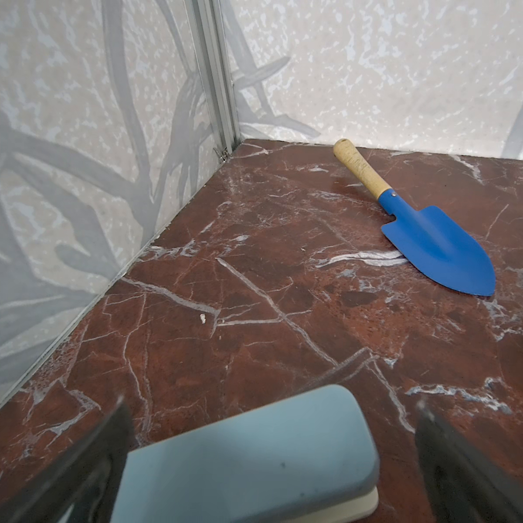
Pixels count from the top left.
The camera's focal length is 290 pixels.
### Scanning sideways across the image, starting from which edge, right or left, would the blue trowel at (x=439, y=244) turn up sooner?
right

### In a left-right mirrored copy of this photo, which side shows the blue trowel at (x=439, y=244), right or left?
left

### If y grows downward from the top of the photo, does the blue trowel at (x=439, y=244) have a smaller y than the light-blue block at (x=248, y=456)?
yes

